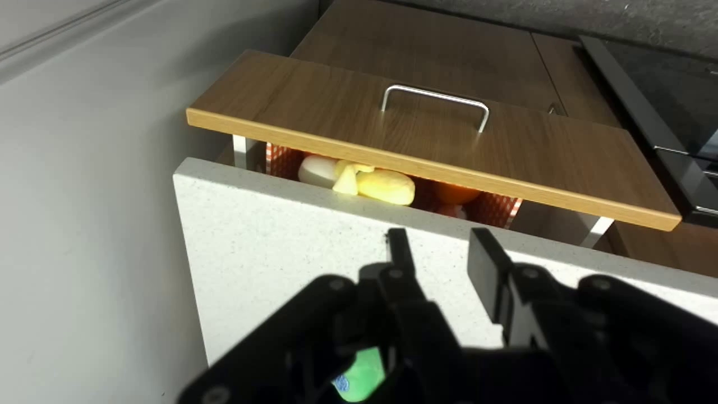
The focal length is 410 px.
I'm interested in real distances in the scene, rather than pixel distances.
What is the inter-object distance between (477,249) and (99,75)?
0.381 metres

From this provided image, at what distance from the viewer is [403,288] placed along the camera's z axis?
118 mm

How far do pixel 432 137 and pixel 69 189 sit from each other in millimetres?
333

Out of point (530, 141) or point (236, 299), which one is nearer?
point (530, 141)

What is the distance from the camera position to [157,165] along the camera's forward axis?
501mm

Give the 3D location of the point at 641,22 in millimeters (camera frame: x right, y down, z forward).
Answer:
(658, -422, 961)

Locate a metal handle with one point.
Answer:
[437, 95]

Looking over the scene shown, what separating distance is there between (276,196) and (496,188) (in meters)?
0.199

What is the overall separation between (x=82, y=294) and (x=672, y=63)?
1.045 m

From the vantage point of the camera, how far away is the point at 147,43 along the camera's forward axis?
43.5 centimetres

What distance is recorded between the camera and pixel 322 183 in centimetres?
41.7

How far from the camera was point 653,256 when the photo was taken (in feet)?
1.327

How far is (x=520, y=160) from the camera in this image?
1.254 ft

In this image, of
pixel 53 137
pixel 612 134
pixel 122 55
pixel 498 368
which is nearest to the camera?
pixel 498 368

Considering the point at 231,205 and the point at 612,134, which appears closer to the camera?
the point at 231,205

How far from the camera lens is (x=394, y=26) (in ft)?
2.704

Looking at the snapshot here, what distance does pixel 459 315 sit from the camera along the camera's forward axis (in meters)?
0.438

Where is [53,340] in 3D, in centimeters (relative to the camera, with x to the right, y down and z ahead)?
(-29.2, 13.2, 39.3)
